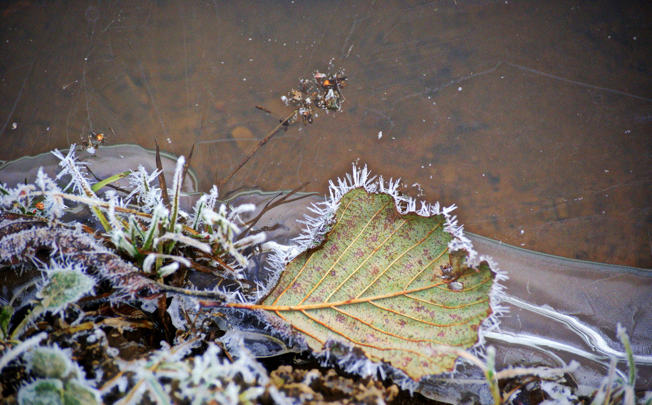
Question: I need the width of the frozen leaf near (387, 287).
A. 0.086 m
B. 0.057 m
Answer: B

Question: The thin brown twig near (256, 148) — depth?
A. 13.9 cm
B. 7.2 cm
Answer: A

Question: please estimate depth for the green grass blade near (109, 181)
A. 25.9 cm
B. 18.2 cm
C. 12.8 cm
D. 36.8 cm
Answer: C

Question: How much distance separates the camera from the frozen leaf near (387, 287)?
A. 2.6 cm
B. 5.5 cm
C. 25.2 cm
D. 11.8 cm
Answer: D

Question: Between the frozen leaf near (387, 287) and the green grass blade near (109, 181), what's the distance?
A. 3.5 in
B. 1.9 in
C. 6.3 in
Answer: A

